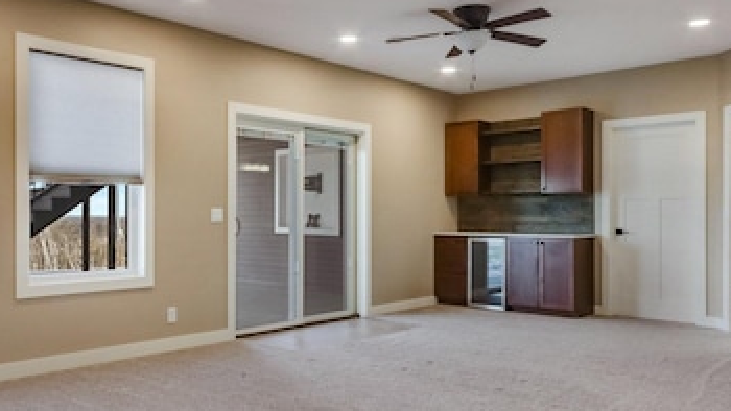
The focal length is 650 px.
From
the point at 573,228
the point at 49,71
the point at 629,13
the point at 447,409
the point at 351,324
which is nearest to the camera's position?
the point at 447,409

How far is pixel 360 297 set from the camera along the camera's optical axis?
726cm

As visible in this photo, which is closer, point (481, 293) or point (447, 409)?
point (447, 409)

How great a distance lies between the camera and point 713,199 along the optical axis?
6.86 metres

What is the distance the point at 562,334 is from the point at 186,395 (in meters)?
3.70

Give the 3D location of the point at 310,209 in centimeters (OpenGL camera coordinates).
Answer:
(-61, -5, -700)

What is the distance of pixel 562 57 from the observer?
6840 millimetres

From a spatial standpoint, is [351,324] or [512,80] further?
[512,80]

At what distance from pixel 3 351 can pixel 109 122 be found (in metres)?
1.84

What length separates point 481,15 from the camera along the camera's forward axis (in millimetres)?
5091

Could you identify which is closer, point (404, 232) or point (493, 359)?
point (493, 359)

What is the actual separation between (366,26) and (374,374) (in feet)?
9.54

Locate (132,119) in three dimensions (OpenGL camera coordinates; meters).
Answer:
(-1.85, 0.67, -5.07)

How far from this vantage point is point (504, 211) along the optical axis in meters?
8.44

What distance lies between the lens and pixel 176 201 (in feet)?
17.5

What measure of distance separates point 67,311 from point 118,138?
1.37 m

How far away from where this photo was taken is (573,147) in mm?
7476

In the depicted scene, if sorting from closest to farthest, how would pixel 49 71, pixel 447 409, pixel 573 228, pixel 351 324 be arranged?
pixel 447 409 → pixel 49 71 → pixel 351 324 → pixel 573 228

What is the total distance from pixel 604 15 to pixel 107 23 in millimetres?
3909

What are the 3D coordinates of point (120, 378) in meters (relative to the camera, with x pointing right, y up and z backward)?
(-1.67, -1.18, -4.28)

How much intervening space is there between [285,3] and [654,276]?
493 cm

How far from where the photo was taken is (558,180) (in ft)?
24.8

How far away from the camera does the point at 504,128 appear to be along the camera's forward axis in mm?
8256
